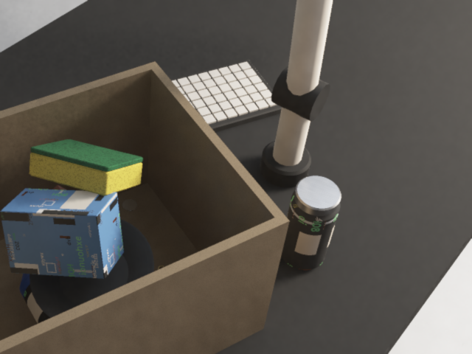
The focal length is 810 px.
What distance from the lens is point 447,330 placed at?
2.19 m

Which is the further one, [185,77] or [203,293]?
[185,77]

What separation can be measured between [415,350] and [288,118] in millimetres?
1198

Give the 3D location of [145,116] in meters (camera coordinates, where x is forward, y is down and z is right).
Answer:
(1.094, -0.081, -0.121)

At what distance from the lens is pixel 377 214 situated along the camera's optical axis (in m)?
1.21

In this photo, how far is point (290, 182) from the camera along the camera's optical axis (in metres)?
1.21

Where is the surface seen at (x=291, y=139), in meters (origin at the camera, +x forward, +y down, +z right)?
(1.165, -0.053, 0.080)

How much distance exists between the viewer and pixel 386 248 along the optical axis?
3.818ft

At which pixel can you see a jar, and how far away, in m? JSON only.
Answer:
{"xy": [310, 222], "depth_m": 1.041}

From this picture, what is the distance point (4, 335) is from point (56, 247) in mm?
187

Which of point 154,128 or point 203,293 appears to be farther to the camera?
point 154,128

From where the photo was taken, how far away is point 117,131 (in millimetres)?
1082

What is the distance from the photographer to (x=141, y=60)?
1.39 m

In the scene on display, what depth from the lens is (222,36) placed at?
145.4cm

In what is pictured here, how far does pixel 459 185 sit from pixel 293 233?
13.26 inches

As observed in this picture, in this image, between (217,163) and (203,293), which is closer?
(203,293)

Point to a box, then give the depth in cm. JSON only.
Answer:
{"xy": [63, 233], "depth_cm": 88.1}

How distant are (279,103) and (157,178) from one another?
202 mm

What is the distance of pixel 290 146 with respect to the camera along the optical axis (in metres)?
1.18
